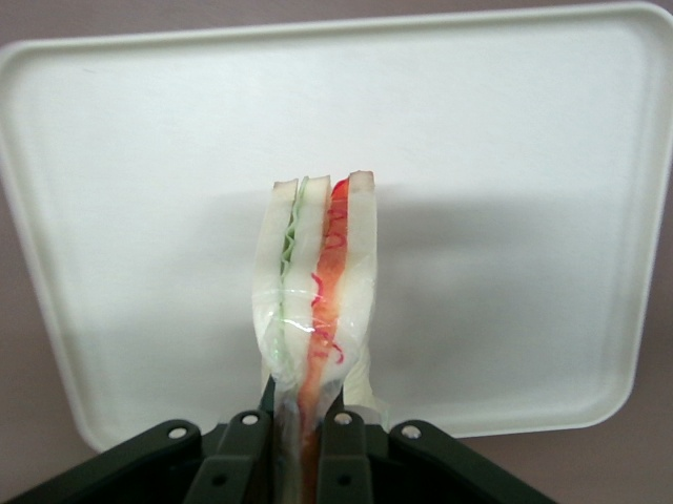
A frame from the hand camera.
From where the camera stands, is the surface at (118, 55) or the surface at (478, 360) closer?
surface at (118, 55)

From where the camera stands, is the surface at (559, 353) or the surface at (63, 91) closer?
surface at (63, 91)

depth of the surface at (64, 176)
Give it in cm. Number only.
23.5

In this picture, how far from the camera is the surface at (573, 225) (cm)? Number only.
25.4

distance camera the surface at (400, 39)
Give it in cm. Number only.
22.1

what is distance between the surface at (63, 91) and the surface at (118, 55)
Give it in cm. Number only.
3.7

Can you estimate how far the surface at (573, 225) is from the surface at (400, 39) (cm)? Number only.
15.4

